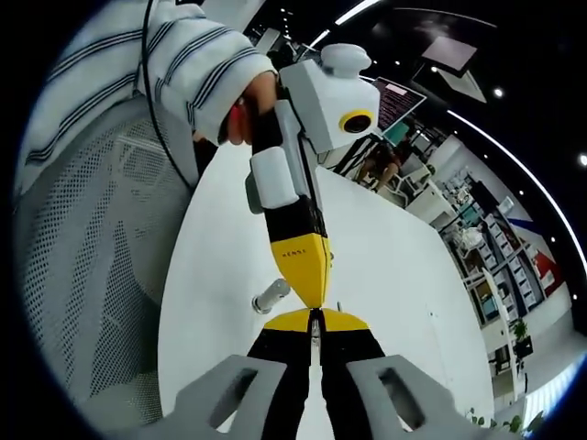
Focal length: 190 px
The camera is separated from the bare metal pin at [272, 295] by 19.0 cm.
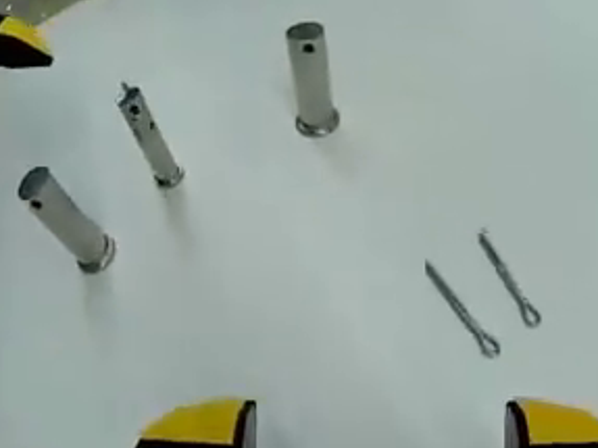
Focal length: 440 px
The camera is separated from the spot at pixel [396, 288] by 19.1 cm.
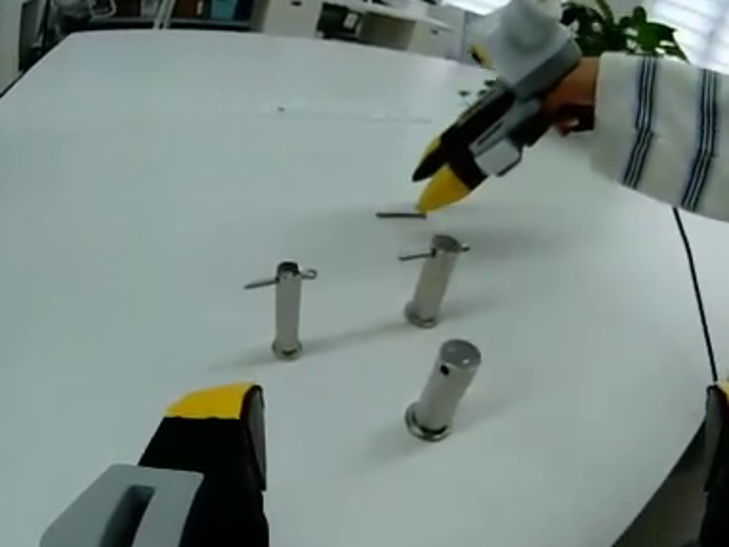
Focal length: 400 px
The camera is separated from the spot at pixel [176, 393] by 20.3 cm.
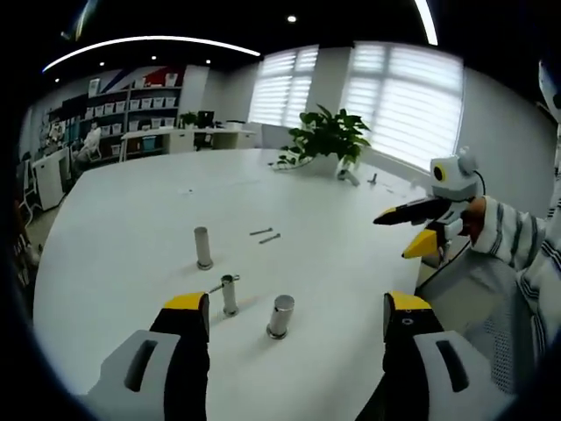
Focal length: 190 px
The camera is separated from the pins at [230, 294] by 17.9 cm.
